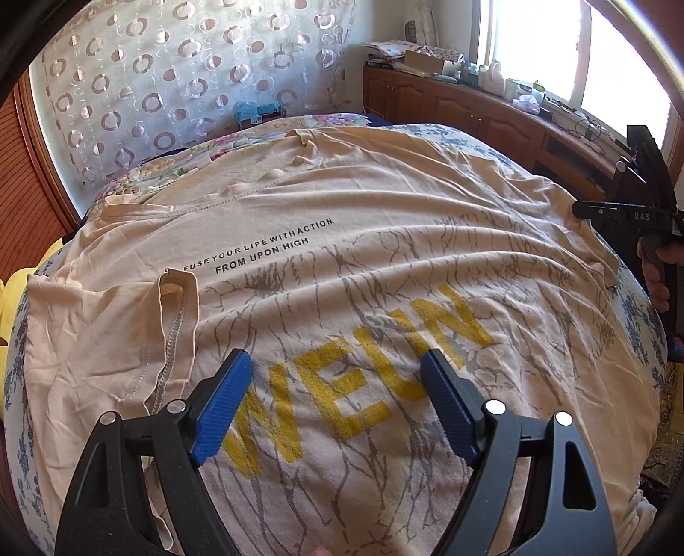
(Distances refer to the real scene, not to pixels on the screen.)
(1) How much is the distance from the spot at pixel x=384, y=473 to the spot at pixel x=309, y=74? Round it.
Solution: ~2.06 metres
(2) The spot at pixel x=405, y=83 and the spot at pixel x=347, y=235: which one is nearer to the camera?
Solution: The spot at pixel x=347, y=235, I think.
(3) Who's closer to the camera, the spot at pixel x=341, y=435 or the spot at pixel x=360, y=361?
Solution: The spot at pixel x=341, y=435 is nearer the lens.
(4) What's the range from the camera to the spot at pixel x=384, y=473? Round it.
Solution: Close to 0.08 metres.
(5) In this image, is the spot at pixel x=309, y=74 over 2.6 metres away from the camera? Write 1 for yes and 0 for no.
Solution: 0
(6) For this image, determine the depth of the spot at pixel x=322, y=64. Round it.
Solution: The spot at pixel x=322, y=64 sits about 1.37 metres away.
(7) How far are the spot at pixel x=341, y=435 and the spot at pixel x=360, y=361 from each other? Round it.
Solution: Roughly 0.03 metres in a straight line.
